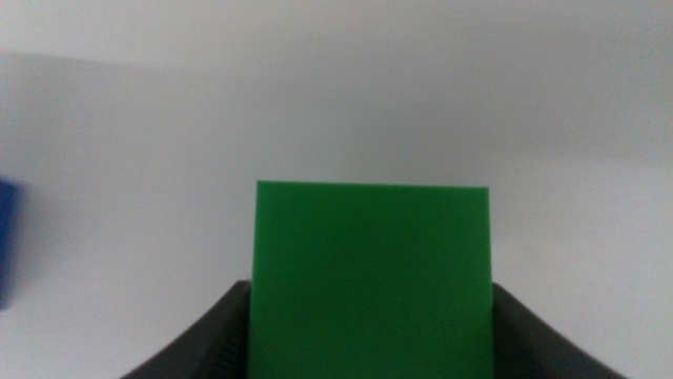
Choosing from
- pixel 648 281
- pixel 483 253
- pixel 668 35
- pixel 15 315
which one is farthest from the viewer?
pixel 668 35

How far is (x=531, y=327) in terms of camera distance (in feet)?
0.31

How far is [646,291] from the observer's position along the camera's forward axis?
0.21 metres

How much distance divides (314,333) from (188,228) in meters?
0.12

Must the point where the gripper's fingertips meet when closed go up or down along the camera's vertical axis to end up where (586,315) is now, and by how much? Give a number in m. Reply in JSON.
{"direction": "down", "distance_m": 0.021}

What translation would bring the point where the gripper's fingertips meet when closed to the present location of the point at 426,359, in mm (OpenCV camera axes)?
(12, 2, -22)

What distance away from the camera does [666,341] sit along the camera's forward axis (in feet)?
0.68

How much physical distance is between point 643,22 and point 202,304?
0.817 ft

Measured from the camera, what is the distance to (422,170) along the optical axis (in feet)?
0.70

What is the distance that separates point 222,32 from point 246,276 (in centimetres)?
10.9

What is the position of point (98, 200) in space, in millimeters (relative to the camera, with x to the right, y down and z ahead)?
(-94, 4, 195)

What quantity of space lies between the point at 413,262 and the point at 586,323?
146mm

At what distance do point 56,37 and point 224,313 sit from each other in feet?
0.57

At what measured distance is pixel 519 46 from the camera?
0.748ft

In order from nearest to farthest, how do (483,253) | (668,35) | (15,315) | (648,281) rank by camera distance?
(483,253), (15,315), (648,281), (668,35)

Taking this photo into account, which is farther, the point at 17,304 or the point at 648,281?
the point at 648,281

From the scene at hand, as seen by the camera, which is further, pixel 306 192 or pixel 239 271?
pixel 239 271

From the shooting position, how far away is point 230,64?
0.696 ft

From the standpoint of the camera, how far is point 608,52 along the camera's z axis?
9.13 inches

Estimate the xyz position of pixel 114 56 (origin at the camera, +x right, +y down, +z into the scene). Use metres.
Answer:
(-0.094, -0.059, 0.208)

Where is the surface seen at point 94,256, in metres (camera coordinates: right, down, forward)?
(-0.094, 0.026, 0.191)

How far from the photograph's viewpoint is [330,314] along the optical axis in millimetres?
98

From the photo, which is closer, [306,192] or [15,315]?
[306,192]

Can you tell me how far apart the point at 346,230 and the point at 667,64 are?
8.71 inches

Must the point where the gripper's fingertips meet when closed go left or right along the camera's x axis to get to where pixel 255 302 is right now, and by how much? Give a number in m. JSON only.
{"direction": "left", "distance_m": 0.023}

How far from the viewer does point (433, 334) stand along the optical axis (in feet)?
0.32

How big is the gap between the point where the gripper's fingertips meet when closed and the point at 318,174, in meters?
0.10
